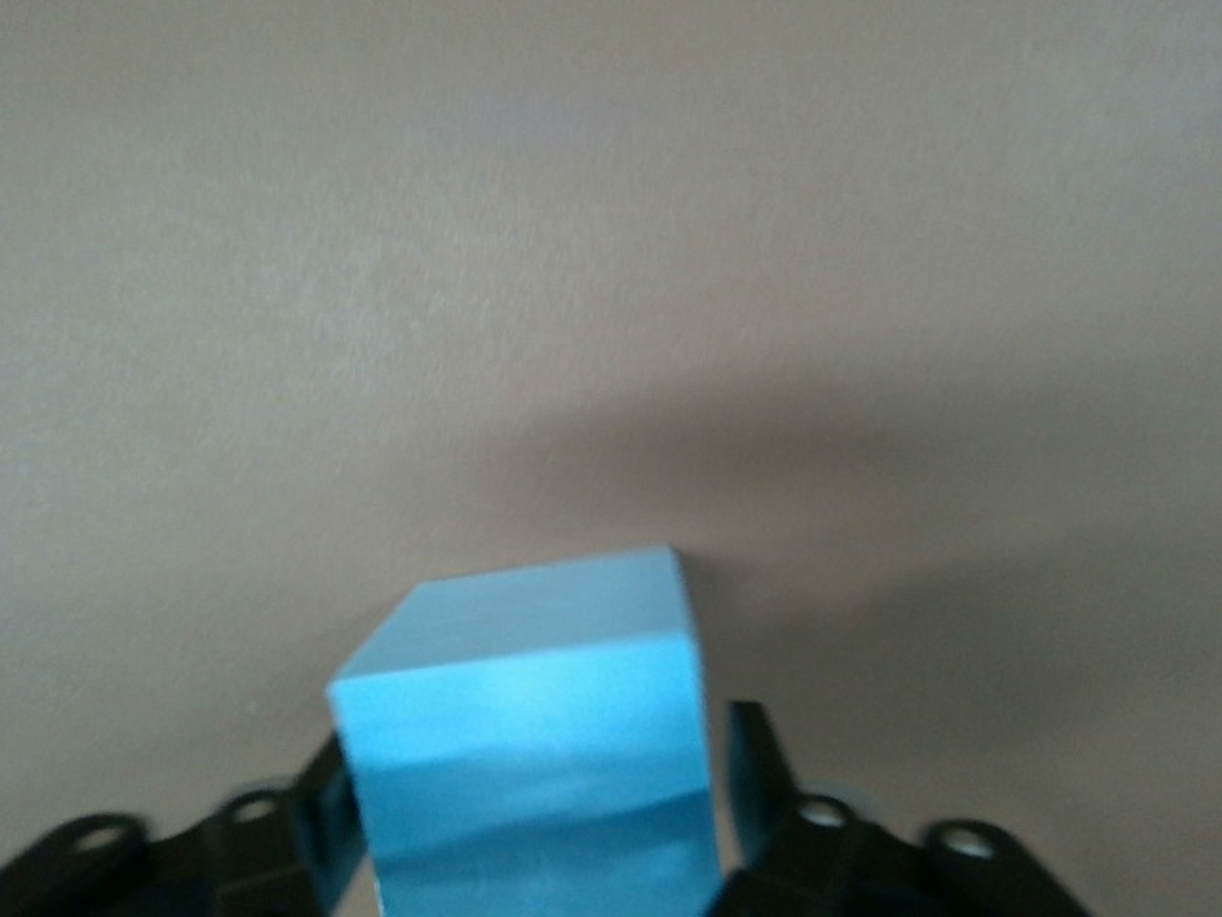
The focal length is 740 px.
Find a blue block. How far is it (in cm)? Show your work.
Location: (520, 715)
Edge pixels: (355, 780), (703, 728)
Size in the image = √((703 − 355)² + (780 − 728)²) = 352 px
True size ≈ 5.6 cm
Depth = focal length × true size / size in the image = 740 × 5.6 / 352 = 11.8 cm
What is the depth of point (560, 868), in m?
0.118
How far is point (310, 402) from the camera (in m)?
0.173
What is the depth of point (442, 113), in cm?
16.5
